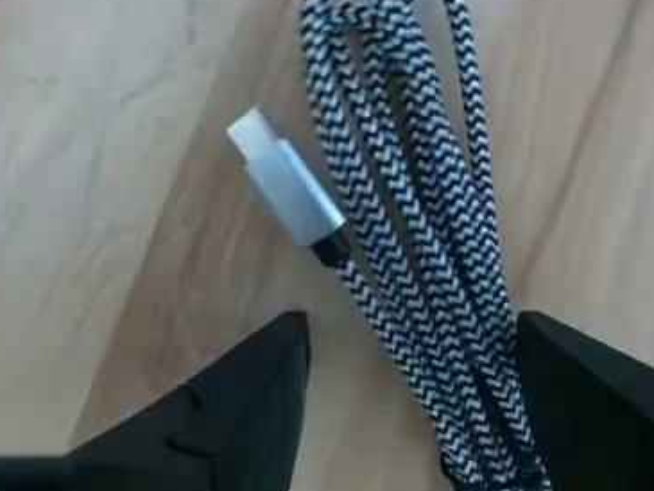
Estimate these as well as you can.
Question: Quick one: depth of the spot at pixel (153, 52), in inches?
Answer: 3.6 inches.

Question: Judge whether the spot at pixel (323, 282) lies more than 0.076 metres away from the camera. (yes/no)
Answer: Yes.

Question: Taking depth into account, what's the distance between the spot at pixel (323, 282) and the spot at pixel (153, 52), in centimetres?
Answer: 4.6 centimetres.

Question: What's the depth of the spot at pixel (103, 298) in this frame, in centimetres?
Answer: 9.6 centimetres.

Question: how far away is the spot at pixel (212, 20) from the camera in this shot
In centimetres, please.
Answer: 9.1 centimetres.

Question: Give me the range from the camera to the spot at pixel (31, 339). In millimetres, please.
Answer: 95 millimetres.

